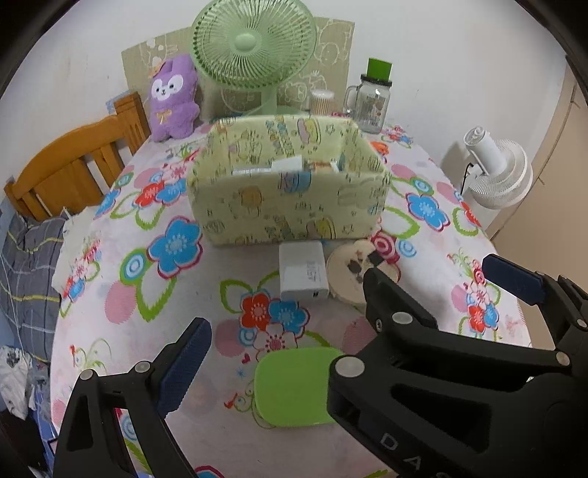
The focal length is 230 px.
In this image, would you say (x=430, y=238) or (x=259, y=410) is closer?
(x=259, y=410)

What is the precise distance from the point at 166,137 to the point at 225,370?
536mm

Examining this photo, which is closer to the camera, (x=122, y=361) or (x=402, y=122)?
(x=122, y=361)

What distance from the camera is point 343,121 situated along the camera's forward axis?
10.93 inches

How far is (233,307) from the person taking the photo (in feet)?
0.727

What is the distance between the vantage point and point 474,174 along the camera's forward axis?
546 mm

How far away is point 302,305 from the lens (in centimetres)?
22.6

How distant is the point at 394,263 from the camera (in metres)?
0.257

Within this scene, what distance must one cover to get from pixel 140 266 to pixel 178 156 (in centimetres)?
26.9

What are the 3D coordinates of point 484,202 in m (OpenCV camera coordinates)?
(0.634, -0.185, 0.551)

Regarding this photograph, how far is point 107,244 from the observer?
0.259 m

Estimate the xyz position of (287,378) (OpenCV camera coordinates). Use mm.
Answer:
(-8, 107, 178)

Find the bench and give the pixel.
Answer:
(68,170)

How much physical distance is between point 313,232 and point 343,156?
0.462ft

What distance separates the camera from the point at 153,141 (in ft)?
1.457

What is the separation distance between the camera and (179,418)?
15.2 centimetres

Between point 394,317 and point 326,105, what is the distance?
0.545 metres

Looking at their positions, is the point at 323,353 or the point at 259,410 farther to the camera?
the point at 323,353
